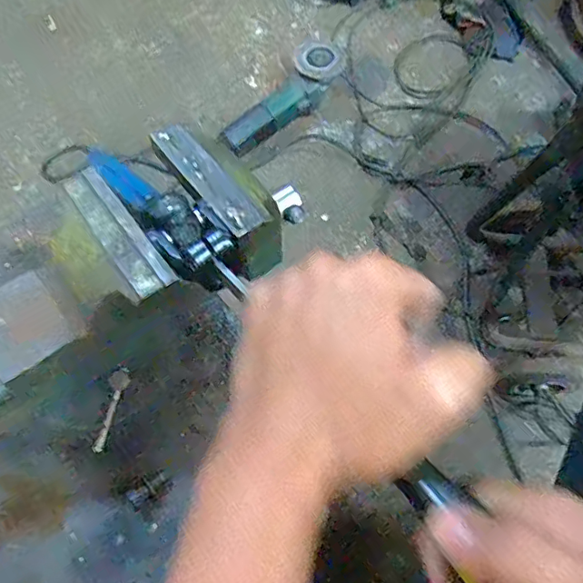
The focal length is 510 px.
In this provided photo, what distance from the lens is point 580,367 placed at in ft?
2.320

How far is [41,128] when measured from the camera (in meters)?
0.975

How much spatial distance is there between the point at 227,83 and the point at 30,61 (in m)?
0.414

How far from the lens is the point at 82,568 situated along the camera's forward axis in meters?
0.358

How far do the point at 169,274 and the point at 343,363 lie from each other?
0.142 metres

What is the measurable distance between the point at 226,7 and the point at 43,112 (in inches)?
17.73

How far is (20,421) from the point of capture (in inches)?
14.87

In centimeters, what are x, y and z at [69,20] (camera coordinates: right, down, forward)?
(-47.9, -58.5, 109.2)

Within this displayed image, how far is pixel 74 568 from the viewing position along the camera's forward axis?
357 millimetres

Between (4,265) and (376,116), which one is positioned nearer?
(4,265)

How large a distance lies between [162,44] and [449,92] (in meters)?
0.607

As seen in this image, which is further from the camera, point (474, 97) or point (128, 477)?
point (474, 97)

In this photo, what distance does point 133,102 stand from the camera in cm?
100.7

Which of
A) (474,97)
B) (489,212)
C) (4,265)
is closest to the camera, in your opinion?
(4,265)

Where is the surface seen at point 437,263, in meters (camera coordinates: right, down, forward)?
(0.253, -0.048, 0.877)

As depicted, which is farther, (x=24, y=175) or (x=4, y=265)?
(x=24, y=175)

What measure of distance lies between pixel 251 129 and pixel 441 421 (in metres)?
0.815

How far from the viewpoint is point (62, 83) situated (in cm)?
103.1

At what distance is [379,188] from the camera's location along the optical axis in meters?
0.934

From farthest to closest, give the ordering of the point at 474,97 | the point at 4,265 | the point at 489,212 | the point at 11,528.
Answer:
1. the point at 474,97
2. the point at 489,212
3. the point at 4,265
4. the point at 11,528

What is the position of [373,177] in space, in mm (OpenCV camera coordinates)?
(153, -213, 943)

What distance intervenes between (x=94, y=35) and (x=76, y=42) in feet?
0.135

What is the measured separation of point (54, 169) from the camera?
0.938 metres
